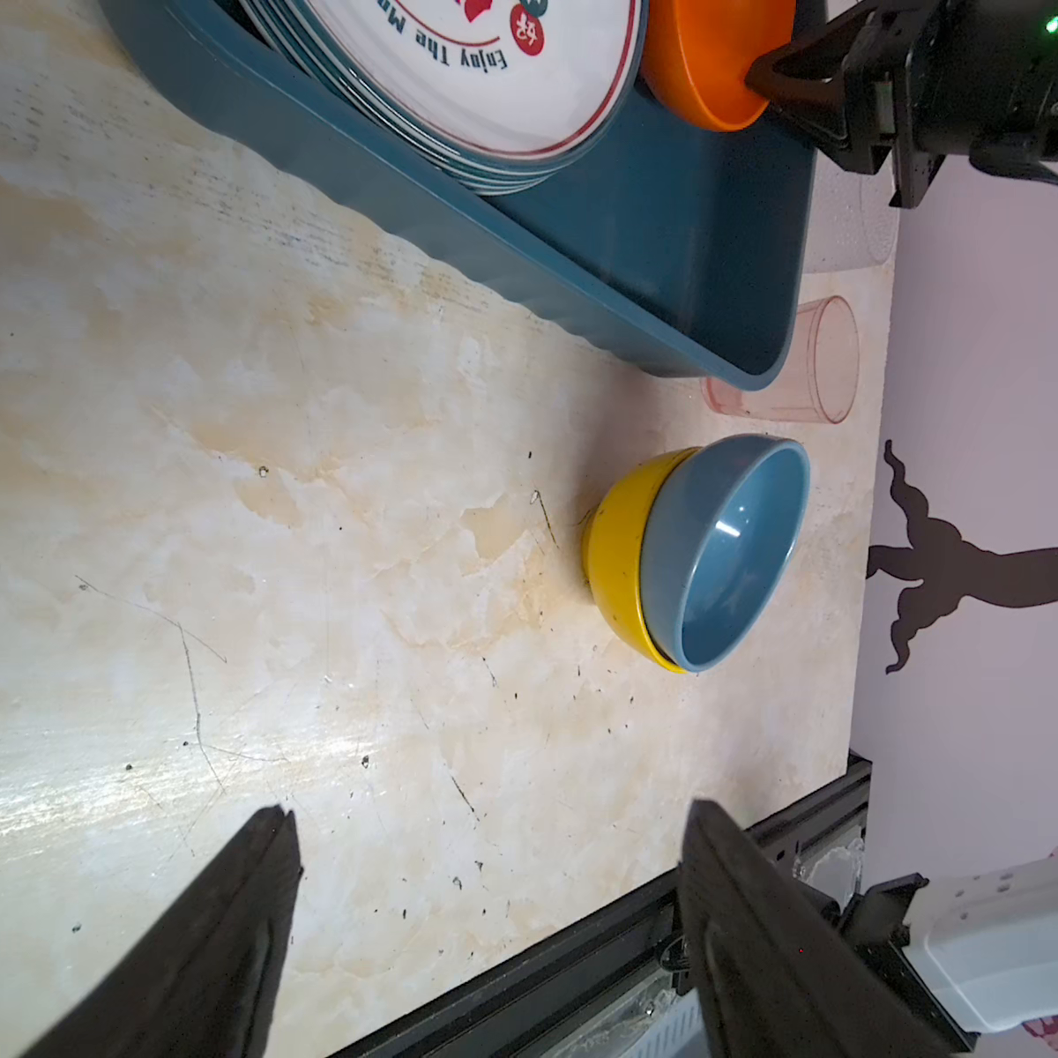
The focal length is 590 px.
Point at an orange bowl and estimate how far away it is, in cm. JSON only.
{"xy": [705, 38], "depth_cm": 33.1}
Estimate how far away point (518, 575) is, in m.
0.309
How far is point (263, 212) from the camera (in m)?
0.215
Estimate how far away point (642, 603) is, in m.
0.280
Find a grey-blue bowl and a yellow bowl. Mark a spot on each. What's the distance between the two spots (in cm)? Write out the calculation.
Grey-blue bowl: at (734, 545), depth: about 33.2 cm
Yellow bowl: at (611, 541), depth: about 29.5 cm
Gap across the image: about 7.8 cm
Depth gap = 33.2 - 29.5 = 3.7 cm
Distance = sqrt(gap across the image^2 + depth gap^2) = sqrt(7.8^2 + 3.7^2) = 8.6 cm
